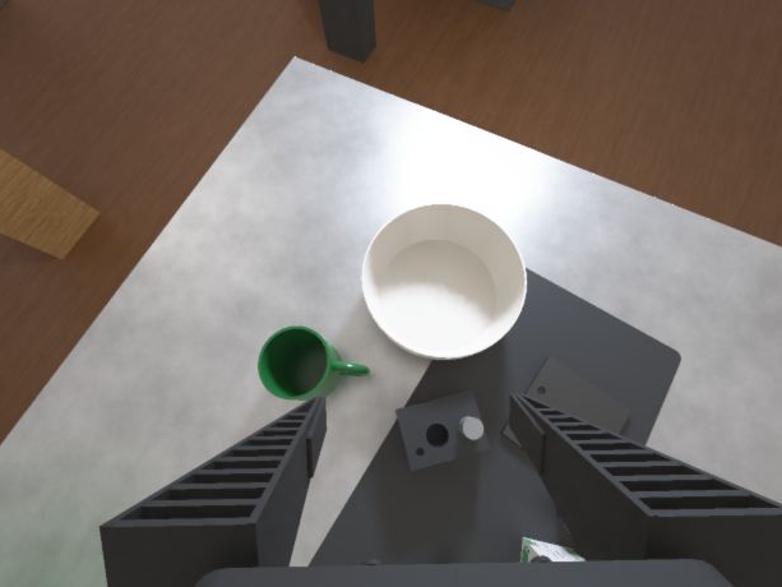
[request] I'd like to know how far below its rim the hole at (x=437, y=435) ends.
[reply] 0.04 m
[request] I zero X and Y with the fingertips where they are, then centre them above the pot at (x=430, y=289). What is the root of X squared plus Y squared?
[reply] 0.14 m
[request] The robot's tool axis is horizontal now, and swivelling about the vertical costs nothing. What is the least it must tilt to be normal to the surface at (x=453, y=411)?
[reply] 90 degrees
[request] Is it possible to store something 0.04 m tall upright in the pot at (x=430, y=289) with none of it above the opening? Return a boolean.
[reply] True
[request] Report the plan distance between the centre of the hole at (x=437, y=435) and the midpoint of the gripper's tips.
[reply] 0.04 m
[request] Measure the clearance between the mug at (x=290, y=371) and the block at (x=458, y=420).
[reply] 0.05 m
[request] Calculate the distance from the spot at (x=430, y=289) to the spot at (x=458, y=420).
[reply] 0.16 m
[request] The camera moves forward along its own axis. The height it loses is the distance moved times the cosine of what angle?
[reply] 16 degrees
